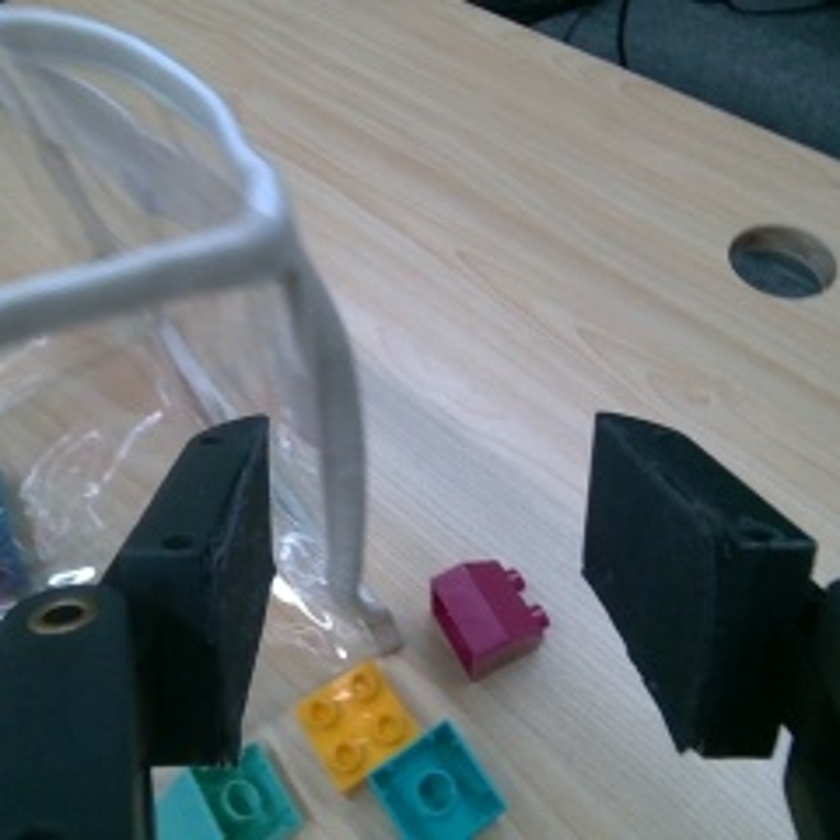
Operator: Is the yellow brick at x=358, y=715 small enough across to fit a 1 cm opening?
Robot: nope
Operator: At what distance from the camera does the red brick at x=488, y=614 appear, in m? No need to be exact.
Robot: 0.25 m, roughly.
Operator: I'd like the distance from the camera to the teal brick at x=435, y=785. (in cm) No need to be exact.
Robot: 24 cm from the camera.
